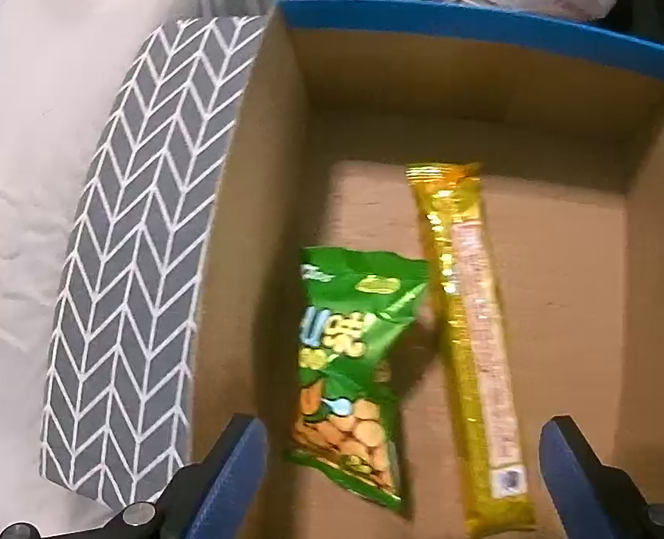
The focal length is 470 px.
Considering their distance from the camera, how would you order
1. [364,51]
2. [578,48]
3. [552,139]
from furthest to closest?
[552,139] → [364,51] → [578,48]

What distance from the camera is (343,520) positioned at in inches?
9.90

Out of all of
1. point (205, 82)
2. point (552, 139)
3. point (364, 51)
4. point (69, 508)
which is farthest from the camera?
point (69, 508)

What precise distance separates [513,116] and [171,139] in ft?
0.785

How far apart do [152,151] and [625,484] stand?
34.3cm

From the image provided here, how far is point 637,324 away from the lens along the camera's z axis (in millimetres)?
231

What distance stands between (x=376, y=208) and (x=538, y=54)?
0.439 ft

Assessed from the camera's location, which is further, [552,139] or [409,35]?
[552,139]

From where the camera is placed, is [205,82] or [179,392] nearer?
[179,392]

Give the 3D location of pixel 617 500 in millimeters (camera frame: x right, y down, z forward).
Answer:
(53, 44, 68)

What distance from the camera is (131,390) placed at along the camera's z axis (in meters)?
0.290

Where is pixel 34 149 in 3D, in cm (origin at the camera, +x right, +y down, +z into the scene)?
(-52.0, -21.1, 66.5)

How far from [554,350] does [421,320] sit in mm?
84

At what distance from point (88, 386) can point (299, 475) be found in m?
0.165

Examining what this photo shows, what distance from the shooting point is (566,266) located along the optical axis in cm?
26.1

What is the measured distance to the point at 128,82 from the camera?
341 millimetres

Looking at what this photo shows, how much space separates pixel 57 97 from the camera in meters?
0.678

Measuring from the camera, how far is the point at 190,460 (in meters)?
0.167

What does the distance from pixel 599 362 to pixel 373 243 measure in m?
0.159

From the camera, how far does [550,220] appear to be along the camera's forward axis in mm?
267

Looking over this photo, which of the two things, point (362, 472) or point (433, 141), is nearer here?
point (362, 472)

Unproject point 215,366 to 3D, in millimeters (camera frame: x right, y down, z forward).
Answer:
(-50, 40, 191)

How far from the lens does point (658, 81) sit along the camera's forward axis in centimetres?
18.9
